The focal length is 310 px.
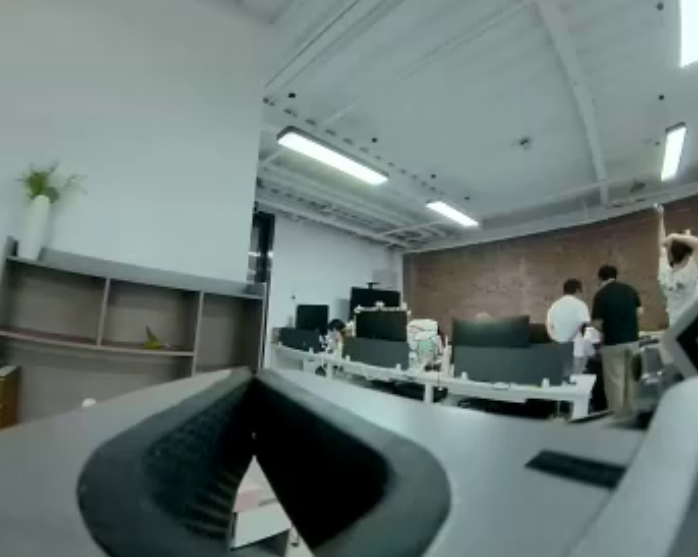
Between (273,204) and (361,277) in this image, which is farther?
(361,277)

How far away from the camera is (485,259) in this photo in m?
5.276

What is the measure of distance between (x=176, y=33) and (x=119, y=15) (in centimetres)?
27.7

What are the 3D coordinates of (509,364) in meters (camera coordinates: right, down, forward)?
(1.142, 0.620, 2.222)

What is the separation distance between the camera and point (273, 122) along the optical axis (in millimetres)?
2271

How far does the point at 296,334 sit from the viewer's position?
3893mm

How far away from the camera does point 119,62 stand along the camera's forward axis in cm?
75.6

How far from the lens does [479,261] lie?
210.13 inches

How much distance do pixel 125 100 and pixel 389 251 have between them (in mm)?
5484

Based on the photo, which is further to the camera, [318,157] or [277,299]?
[277,299]

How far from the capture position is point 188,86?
991 mm

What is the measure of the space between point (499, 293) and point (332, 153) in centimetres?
399.2

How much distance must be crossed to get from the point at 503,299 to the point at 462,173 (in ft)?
7.843

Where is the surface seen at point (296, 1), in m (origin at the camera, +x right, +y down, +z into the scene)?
(-0.182, -1.541, 1.282)

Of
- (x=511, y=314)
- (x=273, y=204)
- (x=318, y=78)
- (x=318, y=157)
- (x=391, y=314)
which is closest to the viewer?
(x=318, y=78)

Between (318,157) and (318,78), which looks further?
(318,157)

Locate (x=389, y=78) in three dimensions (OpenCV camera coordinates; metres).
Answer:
(0.379, -1.417, 1.996)

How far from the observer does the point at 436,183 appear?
3.849 metres

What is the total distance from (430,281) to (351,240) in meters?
1.638

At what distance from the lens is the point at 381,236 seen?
17.971 ft

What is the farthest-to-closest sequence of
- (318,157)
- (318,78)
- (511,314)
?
(511,314) → (318,157) → (318,78)

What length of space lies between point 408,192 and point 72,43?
138.49 inches

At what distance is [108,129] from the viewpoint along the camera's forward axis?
0.757 m
